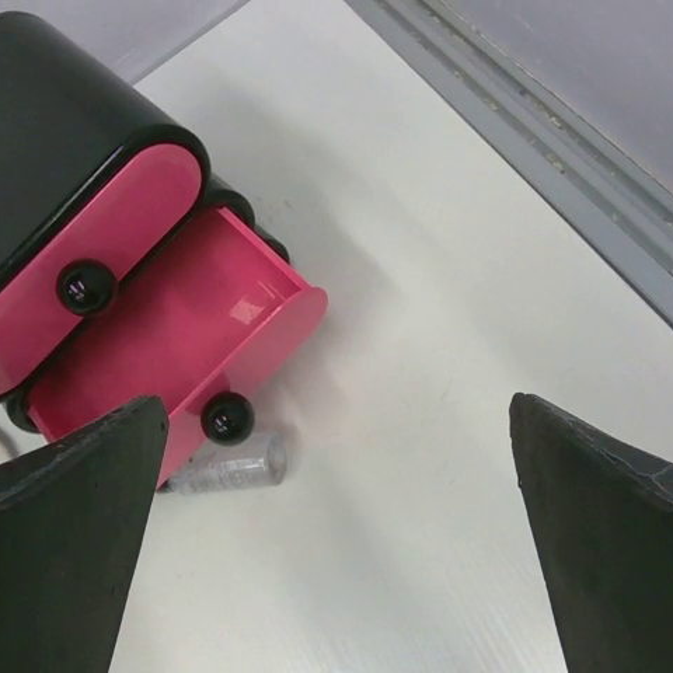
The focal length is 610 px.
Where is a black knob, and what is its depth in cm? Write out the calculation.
Location: (229, 414)
Edges: (201, 425), (253, 412)
Size in pixels = √((253 - 201)² + (425 - 412)²) = 54 px
Real size ≈ 2.9 cm
Distance from the camera = focal length · real size / size in pixels = 610 · 2.9 / 54 = 32.8 cm
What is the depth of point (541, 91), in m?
0.487
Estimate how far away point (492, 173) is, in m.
0.442
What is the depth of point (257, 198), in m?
0.505
